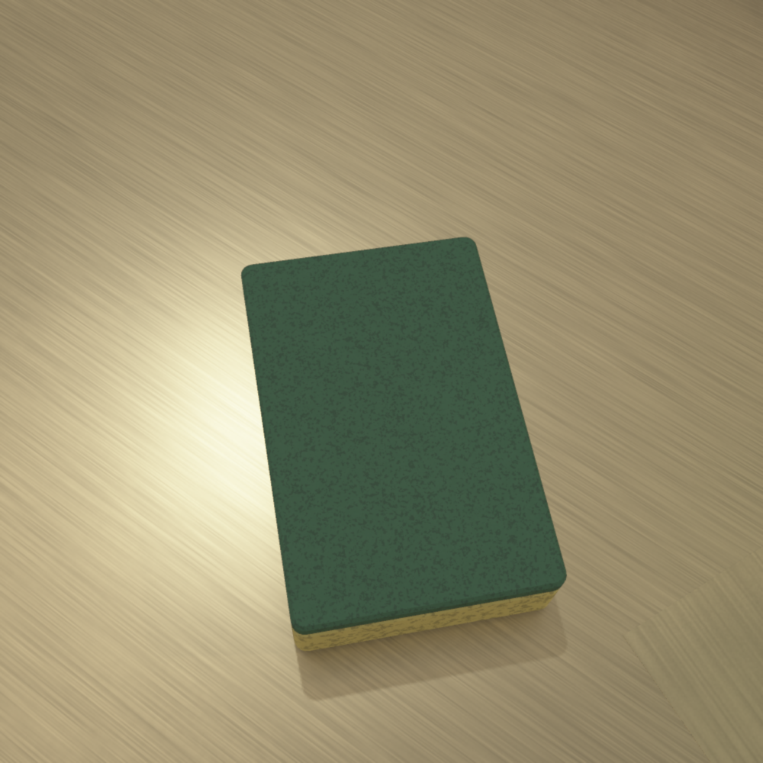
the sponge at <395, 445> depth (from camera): 10.8 in.
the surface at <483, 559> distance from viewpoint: 10.3 in.
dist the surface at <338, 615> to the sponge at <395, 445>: 2.0 in.
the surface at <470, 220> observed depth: 13.6 in.
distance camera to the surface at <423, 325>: 11.5 in.
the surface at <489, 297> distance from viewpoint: 11.8 in.
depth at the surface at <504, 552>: 10.3 in.
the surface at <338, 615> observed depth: 10.0 in.
